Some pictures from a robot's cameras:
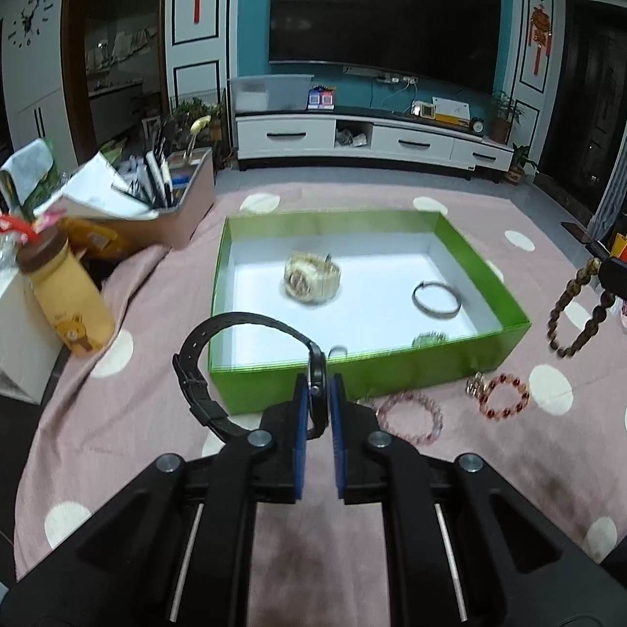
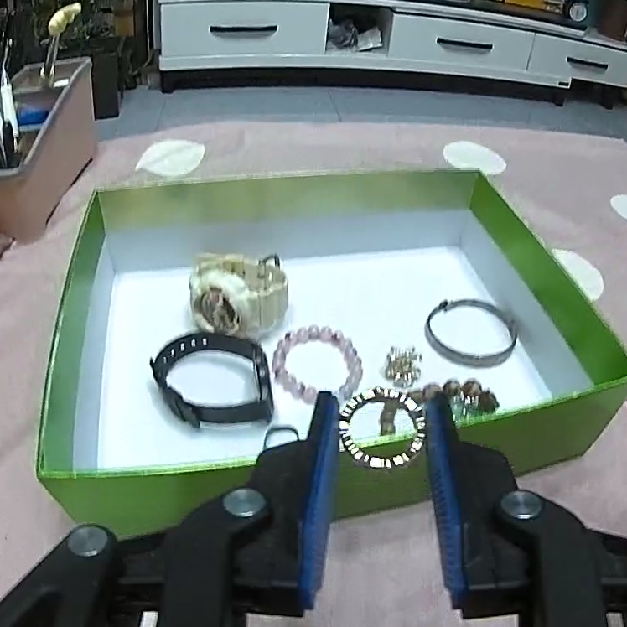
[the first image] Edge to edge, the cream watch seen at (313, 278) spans 0.061 m.
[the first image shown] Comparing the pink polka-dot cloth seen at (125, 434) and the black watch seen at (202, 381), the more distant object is the pink polka-dot cloth.
